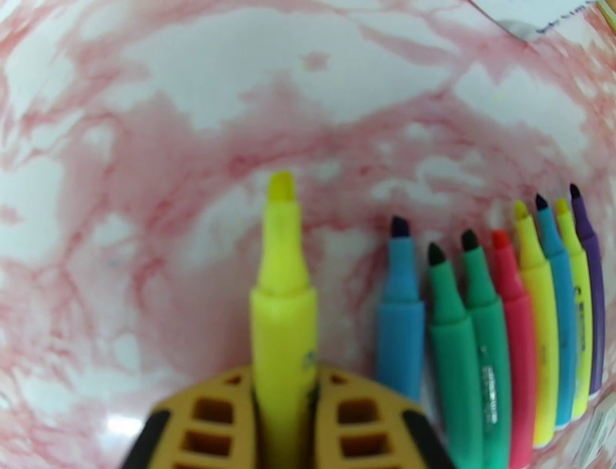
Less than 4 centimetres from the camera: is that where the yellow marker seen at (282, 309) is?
no
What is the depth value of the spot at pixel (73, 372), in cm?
8.9 centimetres
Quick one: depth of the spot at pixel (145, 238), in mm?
97 millimetres
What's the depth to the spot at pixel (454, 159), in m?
0.106 metres
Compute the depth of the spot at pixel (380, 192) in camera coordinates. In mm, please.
103 millimetres
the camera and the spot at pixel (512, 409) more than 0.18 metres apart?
no
